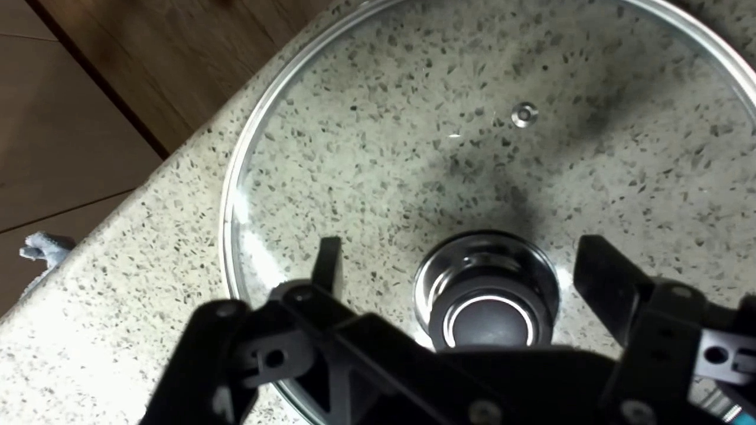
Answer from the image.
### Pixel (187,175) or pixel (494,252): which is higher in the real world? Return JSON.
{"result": "pixel (494,252)"}

